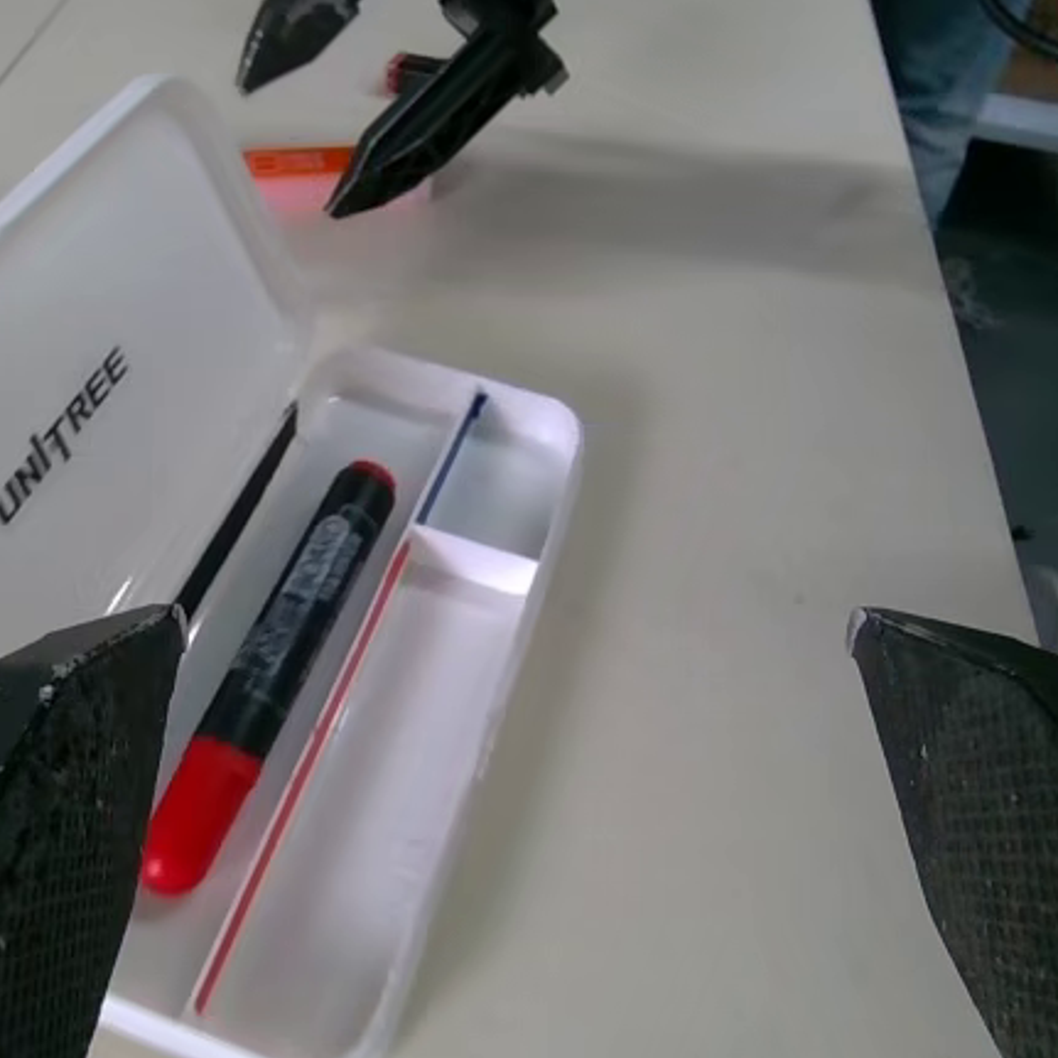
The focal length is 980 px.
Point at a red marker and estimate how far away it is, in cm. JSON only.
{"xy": [266, 673], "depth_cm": 23.0}
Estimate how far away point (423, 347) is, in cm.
32.4
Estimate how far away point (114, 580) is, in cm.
23.4
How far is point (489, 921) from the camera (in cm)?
21.5
